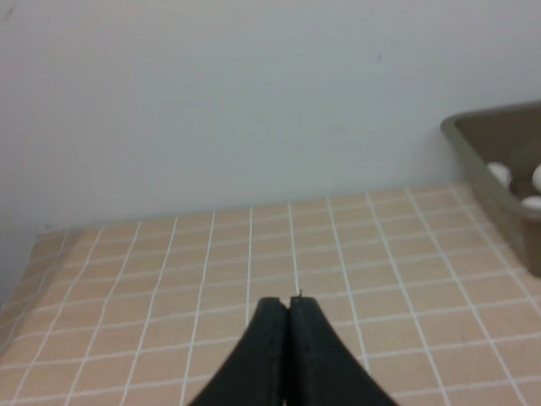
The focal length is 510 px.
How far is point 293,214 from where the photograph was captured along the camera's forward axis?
23.72 inches

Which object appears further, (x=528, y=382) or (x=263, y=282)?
(x=263, y=282)

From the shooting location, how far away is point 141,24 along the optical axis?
53.7 cm

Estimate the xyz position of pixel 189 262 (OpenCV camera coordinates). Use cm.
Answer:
(-8.8, 6.5, 55.2)

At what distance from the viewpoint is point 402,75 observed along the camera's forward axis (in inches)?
21.93

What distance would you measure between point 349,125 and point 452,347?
0.288 m

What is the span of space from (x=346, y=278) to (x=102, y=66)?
34.6 cm

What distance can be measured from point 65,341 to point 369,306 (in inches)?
10.99

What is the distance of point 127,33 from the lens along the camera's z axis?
54.3cm

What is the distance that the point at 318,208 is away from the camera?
23.75 inches

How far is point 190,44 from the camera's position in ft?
1.792

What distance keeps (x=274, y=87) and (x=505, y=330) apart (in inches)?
13.28

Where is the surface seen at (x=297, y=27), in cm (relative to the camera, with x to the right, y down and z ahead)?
(2.8, -18.3, 53.4)

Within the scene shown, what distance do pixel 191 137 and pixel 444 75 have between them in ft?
0.961

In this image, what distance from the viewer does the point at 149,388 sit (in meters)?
0.405

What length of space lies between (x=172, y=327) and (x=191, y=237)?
0.494ft

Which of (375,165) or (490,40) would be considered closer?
(490,40)

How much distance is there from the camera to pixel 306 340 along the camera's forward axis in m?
0.093

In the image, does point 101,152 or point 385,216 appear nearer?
point 385,216

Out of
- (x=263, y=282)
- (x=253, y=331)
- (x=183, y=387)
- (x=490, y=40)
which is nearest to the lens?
(x=253, y=331)

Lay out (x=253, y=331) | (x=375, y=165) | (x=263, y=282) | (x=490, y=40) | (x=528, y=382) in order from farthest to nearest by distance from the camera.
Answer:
(x=375, y=165)
(x=490, y=40)
(x=263, y=282)
(x=528, y=382)
(x=253, y=331)

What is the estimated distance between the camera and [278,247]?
0.547 metres

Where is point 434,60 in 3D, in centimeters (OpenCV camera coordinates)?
(17.6, -15.3, 54.7)
